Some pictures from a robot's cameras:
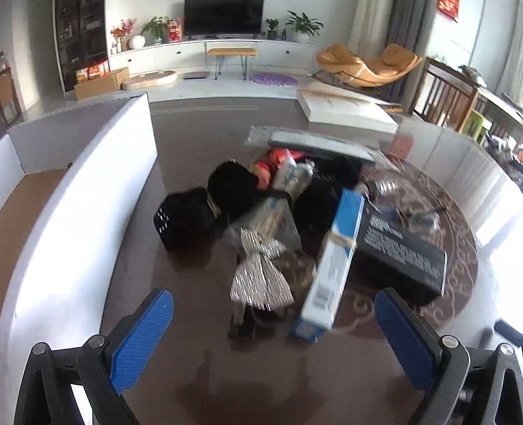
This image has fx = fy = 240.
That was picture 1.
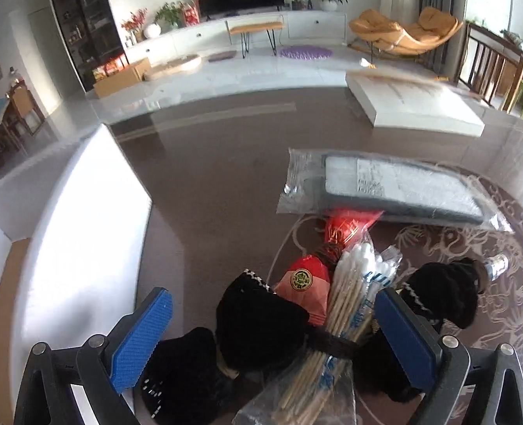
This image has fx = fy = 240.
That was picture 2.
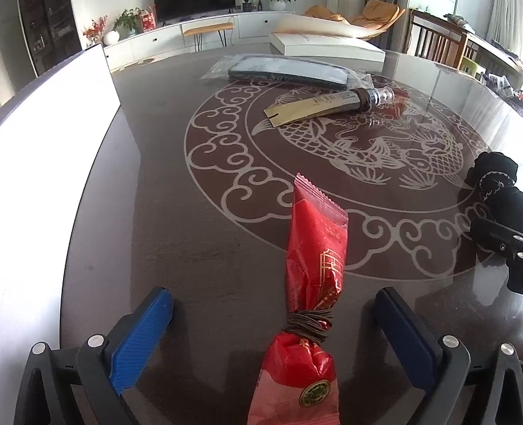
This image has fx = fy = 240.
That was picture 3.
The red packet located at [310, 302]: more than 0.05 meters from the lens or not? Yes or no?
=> yes
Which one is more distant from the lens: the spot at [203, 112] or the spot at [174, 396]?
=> the spot at [203, 112]
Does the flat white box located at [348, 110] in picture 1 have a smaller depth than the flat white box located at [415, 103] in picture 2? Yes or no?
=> no
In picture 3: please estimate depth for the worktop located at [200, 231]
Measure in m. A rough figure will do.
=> around 0.14 meters
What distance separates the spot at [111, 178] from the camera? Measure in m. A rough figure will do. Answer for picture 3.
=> around 0.18 meters
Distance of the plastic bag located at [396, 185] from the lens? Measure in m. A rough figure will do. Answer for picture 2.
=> around 0.17 meters
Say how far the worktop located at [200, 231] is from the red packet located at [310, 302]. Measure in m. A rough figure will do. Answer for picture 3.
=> around 0.08 meters
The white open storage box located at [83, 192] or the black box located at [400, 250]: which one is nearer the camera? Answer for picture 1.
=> the white open storage box
